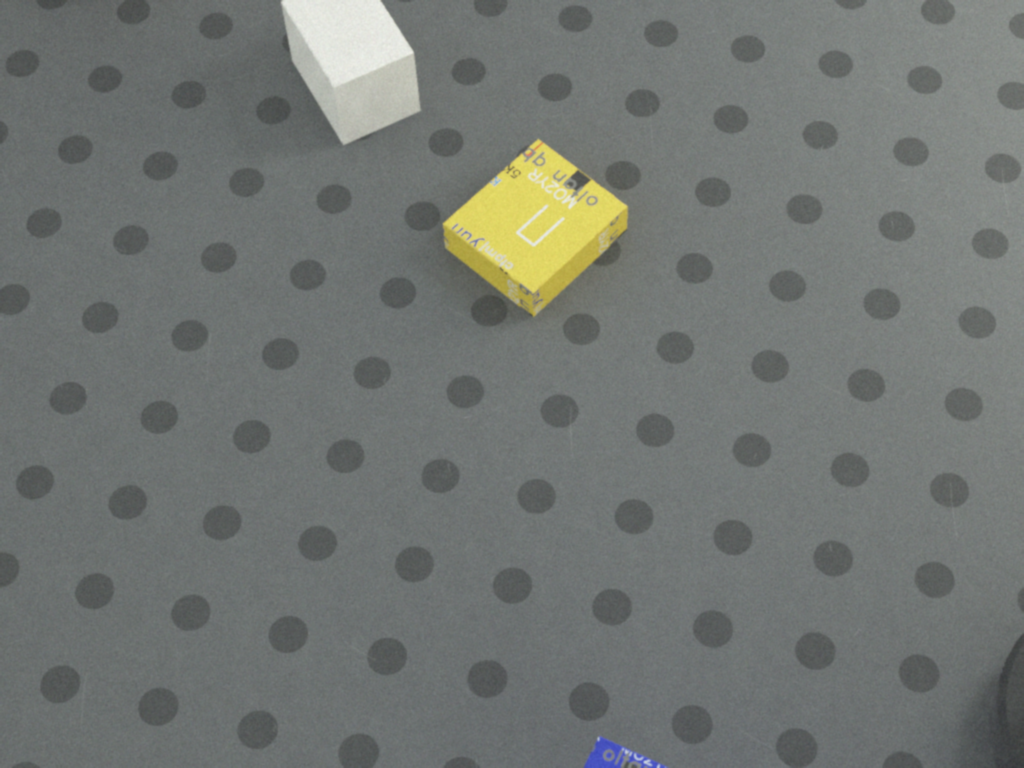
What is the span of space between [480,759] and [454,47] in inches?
18.92

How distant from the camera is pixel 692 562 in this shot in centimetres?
118.7

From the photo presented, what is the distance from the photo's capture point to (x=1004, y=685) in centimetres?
111.0

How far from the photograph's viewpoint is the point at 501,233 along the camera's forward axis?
1265 mm

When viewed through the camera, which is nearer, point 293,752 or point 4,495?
point 293,752

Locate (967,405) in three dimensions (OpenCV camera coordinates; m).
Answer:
(0.265, 0.012, 1.230)

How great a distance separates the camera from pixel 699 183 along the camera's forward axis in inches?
51.63

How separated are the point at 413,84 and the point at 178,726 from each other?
426 millimetres

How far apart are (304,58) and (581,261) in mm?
222

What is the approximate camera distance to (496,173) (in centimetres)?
132.0

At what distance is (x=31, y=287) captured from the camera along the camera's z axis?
128.9 centimetres

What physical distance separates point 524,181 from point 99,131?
0.917ft

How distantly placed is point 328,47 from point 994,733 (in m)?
0.565

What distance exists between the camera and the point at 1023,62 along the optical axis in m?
1.349

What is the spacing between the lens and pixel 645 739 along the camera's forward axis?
1.137 meters

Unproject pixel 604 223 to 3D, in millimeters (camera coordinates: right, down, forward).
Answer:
(55, -96, 1266)

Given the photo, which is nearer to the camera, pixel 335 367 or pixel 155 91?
pixel 335 367

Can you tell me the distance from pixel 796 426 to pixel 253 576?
323 mm

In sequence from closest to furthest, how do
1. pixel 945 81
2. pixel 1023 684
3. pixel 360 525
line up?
1. pixel 1023 684
2. pixel 360 525
3. pixel 945 81

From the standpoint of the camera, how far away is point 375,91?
1.305 m

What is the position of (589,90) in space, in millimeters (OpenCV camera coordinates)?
(49, -187, 1349)

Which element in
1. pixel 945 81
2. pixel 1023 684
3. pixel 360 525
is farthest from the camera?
pixel 945 81

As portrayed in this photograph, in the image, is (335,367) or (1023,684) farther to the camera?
(335,367)
